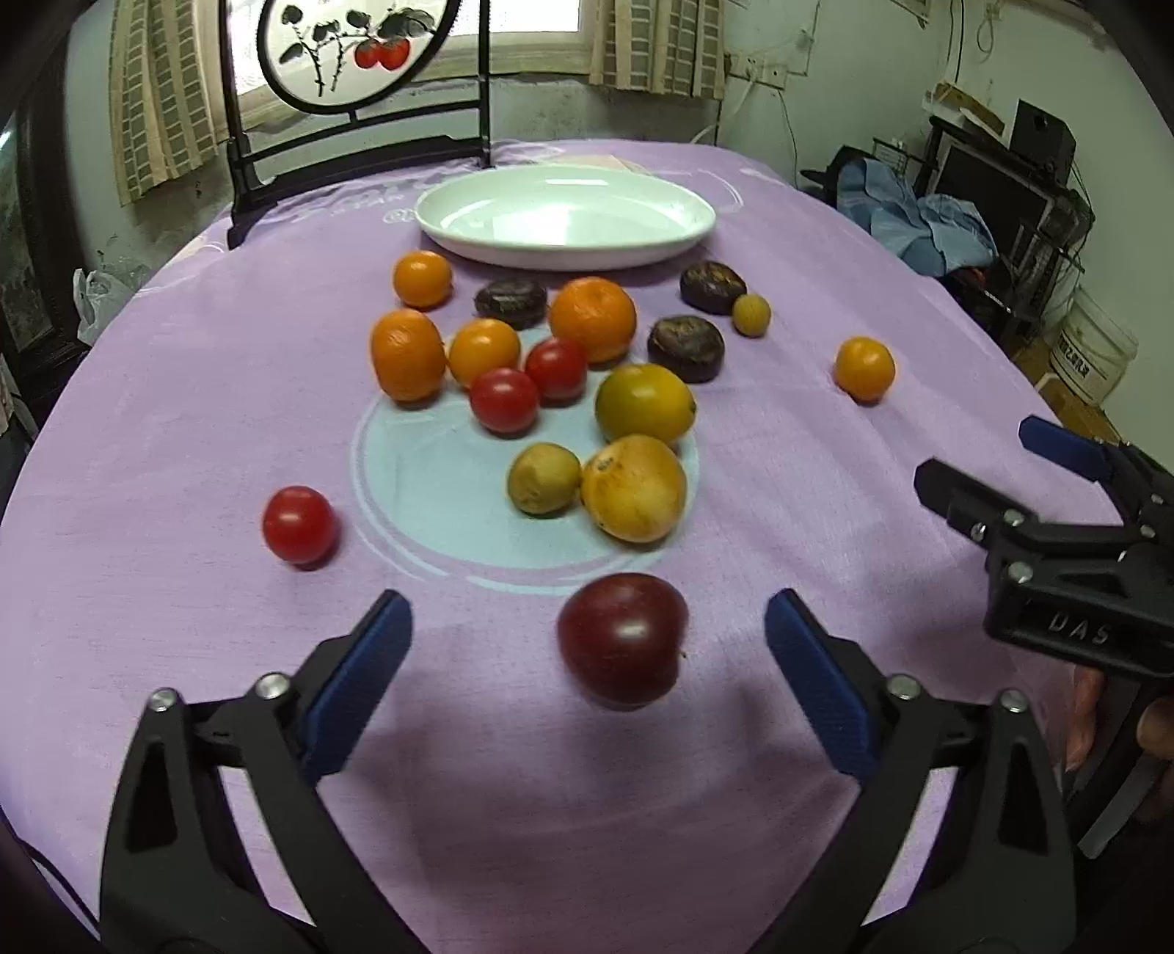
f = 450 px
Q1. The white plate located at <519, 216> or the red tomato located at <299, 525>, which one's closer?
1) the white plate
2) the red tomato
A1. 2

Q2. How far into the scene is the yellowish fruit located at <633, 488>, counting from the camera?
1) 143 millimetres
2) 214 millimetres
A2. 1

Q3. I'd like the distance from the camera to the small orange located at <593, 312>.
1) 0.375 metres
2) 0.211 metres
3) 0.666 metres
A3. 2

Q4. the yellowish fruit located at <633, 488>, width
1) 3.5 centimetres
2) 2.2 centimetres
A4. 1

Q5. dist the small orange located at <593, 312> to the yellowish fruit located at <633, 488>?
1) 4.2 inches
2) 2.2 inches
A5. 1

